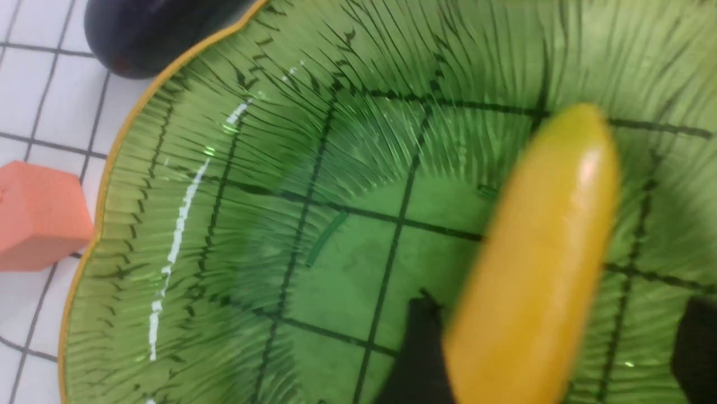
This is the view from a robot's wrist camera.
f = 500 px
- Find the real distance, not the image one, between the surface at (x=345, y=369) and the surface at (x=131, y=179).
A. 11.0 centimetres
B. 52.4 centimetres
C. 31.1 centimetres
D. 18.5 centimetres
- A
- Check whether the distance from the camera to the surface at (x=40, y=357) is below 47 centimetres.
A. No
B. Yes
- B
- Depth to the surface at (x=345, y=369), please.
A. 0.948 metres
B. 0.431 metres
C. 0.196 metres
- C
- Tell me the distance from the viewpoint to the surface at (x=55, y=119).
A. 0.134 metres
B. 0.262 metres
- B
